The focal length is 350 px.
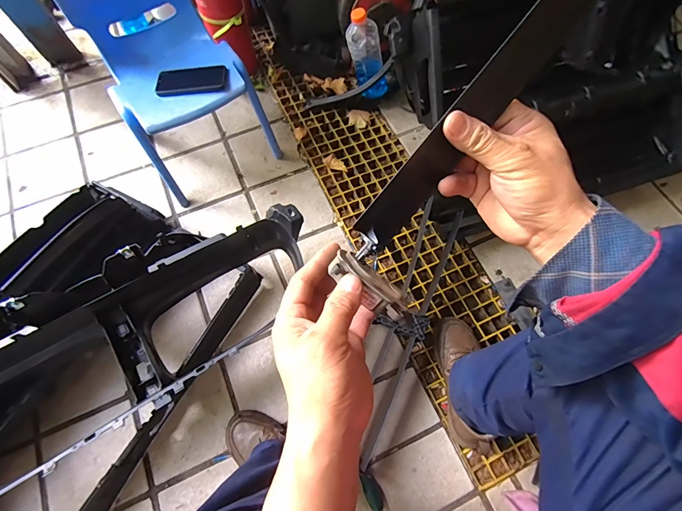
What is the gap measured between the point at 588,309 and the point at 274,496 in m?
0.273

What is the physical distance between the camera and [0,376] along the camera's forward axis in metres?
0.674

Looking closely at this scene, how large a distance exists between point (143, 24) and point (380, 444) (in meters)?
1.626

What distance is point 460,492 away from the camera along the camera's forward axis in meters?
0.766

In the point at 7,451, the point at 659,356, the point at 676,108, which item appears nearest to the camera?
the point at 659,356

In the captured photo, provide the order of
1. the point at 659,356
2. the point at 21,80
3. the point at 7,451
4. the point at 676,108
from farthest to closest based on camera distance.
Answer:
the point at 21,80 > the point at 676,108 > the point at 7,451 > the point at 659,356

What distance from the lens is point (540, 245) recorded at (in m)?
0.298

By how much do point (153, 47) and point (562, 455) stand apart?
3.739 feet

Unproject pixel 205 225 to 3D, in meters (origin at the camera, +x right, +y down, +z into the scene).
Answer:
(-0.392, -0.086, 1.013)

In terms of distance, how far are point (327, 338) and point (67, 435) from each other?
902 millimetres

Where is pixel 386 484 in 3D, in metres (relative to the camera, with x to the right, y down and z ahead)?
(0.100, 0.502, 0.766)

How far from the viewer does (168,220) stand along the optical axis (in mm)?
1006

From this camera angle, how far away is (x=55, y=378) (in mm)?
778

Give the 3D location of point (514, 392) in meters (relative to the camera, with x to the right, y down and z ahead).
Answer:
(0.251, 0.199, 0.507)

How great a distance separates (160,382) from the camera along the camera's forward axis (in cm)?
67.6

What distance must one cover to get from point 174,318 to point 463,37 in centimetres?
100.8

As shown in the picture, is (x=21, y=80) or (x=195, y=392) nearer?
(x=195, y=392)

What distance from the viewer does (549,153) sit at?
27.2cm

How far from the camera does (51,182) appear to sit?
1067 mm

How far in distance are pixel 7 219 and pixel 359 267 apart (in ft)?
4.017

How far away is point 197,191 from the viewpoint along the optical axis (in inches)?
41.69

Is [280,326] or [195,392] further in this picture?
[195,392]

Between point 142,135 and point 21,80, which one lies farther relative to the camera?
point 21,80
